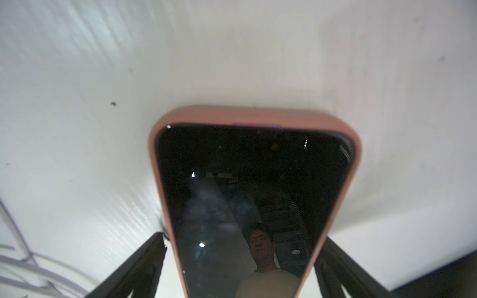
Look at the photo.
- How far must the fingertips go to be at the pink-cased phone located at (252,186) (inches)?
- about 1.8 inches
